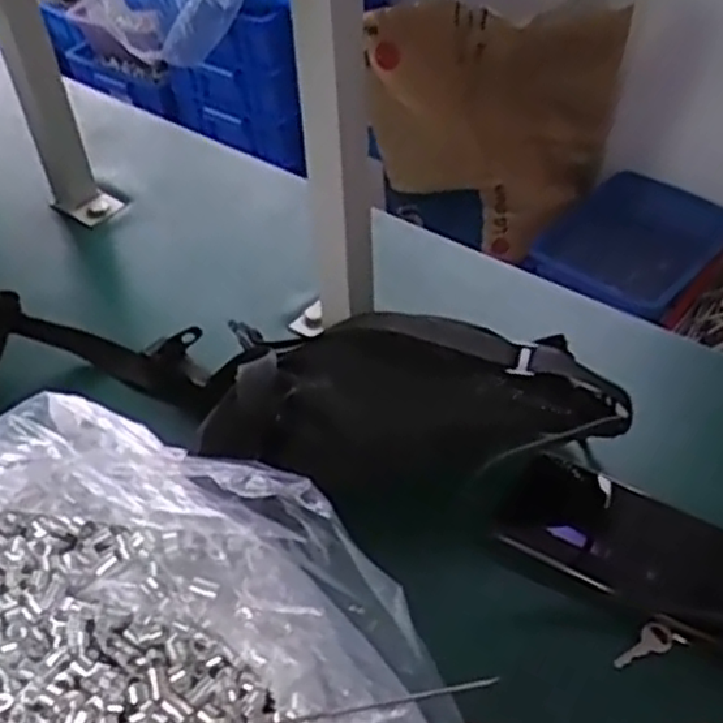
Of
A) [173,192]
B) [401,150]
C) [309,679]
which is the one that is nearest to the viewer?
[309,679]

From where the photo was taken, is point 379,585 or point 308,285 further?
point 308,285

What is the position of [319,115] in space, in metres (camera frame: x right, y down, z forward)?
(-0.024, -0.145, 0.510)

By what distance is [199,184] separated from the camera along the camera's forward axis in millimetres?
820

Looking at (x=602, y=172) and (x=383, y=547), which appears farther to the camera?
(x=602, y=172)

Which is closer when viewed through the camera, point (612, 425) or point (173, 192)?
point (612, 425)

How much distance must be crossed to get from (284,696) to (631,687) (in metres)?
0.19

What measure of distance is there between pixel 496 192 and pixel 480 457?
1.08 meters

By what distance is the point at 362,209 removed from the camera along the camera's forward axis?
0.56 meters

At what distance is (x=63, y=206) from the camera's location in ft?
2.57

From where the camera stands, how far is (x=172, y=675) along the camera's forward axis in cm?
46.4

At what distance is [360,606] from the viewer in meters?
0.49

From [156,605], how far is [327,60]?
316 millimetres

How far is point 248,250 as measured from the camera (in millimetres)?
742

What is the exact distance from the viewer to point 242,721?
0.45m

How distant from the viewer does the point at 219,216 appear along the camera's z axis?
781 millimetres

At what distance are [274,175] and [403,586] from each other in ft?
1.46

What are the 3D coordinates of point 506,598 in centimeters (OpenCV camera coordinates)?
(8.3, 13.6, 48.9)

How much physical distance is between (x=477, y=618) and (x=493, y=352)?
0.16 metres

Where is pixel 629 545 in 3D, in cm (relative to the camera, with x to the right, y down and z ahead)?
(16.3, 11.1, 51.5)

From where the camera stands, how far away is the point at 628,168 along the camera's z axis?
1.63 m

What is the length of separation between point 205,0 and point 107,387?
3.074 feet

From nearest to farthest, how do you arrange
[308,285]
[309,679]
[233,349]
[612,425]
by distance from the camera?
[309,679]
[612,425]
[233,349]
[308,285]
